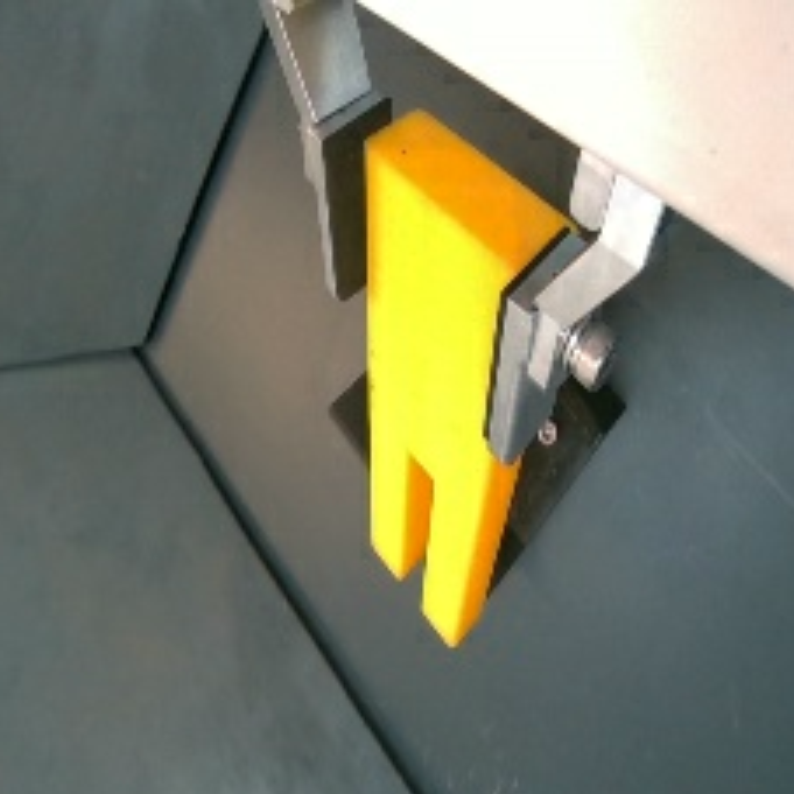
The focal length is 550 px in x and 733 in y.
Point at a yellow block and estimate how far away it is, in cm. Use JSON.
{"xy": [449, 229], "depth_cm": 12.4}
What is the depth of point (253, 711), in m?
0.362
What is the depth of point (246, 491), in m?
0.406
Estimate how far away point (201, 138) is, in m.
0.367
